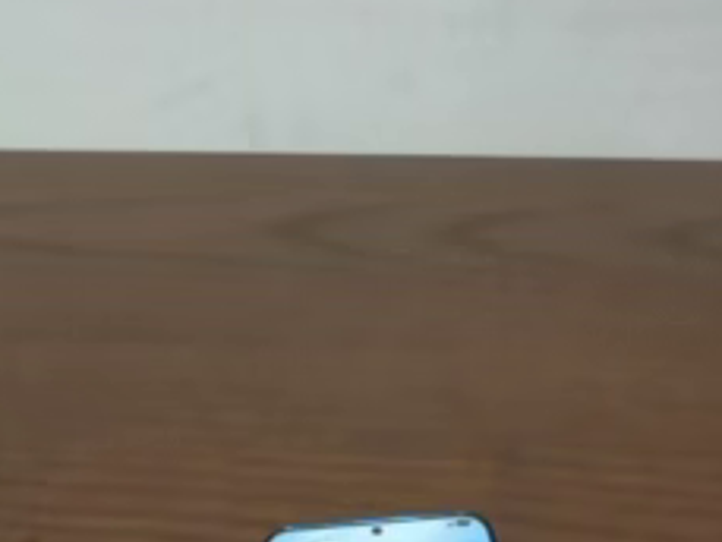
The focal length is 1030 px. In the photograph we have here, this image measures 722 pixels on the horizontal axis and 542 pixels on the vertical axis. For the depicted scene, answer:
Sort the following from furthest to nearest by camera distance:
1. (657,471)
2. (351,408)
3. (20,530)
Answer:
(351,408)
(657,471)
(20,530)

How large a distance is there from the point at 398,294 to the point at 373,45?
176mm

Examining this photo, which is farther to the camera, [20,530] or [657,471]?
[657,471]

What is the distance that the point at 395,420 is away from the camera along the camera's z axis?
396 millimetres

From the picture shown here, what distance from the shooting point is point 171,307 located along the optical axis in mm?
466

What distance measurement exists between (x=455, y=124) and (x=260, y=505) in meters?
0.322

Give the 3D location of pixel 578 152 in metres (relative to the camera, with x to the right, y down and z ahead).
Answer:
(0.131, -0.071, 0.620)

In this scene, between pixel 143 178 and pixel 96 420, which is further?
pixel 143 178

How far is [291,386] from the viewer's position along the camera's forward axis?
0.415 meters

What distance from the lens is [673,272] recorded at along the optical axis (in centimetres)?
50.3

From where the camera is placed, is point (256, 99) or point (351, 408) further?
point (256, 99)

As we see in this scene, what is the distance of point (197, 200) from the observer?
22.30 inches

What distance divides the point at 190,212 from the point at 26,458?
206mm

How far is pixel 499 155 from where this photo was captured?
621 mm

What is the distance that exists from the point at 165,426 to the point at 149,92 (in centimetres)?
27.2

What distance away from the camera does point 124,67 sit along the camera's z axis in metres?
0.596

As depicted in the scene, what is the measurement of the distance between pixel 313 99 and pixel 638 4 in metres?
0.191

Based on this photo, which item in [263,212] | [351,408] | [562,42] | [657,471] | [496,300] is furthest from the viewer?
[562,42]

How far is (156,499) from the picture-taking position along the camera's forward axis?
1.165ft

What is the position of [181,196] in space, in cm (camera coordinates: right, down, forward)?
(-10.0, -4.1, 57.0)

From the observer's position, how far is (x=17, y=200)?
563mm

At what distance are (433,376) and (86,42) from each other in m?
0.304

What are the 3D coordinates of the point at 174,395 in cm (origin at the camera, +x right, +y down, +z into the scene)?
(-7.4, 5.0, 40.7)
